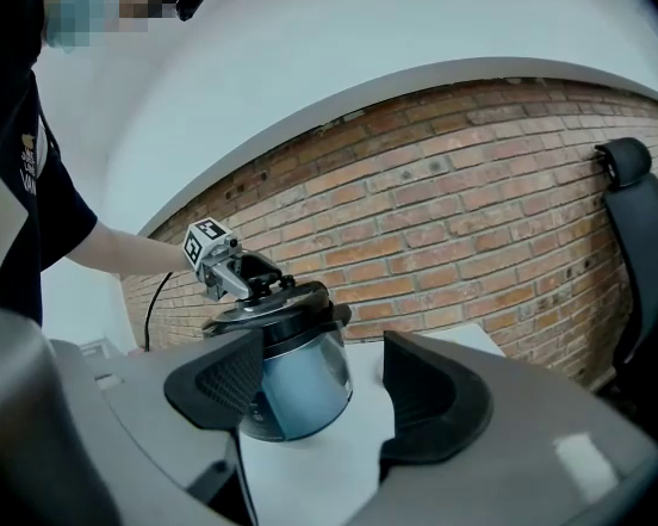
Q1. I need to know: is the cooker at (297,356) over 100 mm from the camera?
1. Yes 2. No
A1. 1

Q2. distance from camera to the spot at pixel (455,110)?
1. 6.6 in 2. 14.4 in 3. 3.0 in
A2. 2

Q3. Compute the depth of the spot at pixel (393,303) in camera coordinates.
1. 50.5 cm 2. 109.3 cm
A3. 1

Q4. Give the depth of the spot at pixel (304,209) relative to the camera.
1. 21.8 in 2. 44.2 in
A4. 1

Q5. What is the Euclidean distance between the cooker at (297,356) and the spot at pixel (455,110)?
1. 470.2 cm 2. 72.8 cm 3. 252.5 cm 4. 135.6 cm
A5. 2

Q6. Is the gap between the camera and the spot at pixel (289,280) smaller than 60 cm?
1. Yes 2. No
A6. 1

